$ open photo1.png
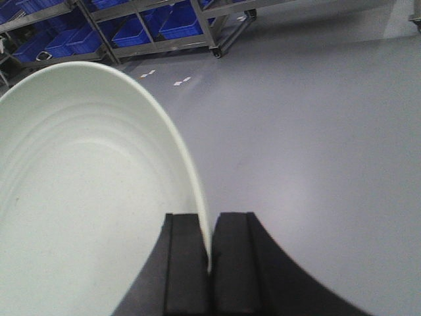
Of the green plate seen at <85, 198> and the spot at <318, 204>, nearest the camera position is the green plate seen at <85, 198>.
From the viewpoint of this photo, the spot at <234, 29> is 2.76 m away.
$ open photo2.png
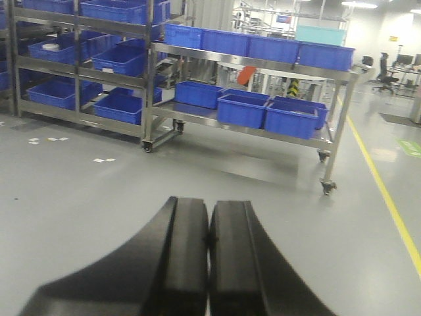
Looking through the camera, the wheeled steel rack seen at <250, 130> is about 2.23 m away.
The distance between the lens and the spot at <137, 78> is 2.51 m.
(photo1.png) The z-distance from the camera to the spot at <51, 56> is 3.88 m.
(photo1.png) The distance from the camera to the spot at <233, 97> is 2.10 m.
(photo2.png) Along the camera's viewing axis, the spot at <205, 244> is 0.09 m out.
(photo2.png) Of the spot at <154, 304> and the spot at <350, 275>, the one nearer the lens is the spot at <154, 304>.
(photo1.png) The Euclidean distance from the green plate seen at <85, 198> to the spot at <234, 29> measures 2.79 m.
